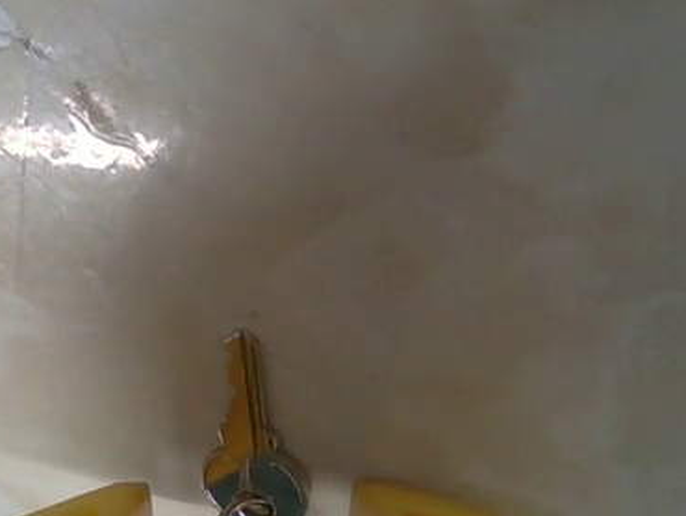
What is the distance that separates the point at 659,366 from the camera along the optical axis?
2.96 inches

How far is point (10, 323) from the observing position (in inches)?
3.32

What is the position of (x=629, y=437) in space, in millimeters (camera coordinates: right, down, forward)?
(29, 19, 80)

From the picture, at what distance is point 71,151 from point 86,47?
0.44 inches

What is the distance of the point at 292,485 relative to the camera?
3.43 inches

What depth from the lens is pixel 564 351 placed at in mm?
76

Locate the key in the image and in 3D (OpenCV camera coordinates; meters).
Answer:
(243, 431), at (-0.012, 0.020, 0.086)

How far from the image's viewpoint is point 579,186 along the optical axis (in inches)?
2.64

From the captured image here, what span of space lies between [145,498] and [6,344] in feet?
0.084

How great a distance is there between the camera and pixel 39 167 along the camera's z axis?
0.239ft

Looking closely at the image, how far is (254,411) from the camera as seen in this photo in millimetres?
85

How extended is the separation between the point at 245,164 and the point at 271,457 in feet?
0.121

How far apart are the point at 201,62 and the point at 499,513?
61 mm

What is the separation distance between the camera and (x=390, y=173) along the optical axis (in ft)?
0.226

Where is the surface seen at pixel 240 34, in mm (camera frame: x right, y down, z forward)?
(-9, -20, 64)

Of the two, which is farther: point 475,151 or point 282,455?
point 282,455

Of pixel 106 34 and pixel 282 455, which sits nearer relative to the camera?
pixel 106 34
